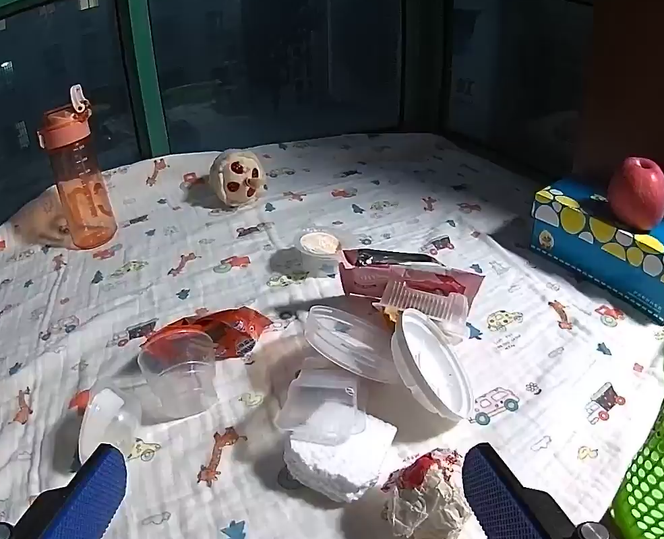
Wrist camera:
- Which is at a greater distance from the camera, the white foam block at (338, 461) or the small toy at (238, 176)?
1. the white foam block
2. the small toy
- 2.
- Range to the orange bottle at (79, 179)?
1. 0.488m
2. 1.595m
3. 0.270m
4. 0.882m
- 1.
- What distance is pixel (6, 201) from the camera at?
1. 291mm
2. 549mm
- 2.
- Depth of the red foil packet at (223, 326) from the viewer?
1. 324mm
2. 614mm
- 1.
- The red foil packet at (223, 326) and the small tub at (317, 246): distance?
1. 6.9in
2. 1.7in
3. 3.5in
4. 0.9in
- 1.
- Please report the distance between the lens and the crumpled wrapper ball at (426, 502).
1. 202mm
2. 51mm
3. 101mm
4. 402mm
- 1.
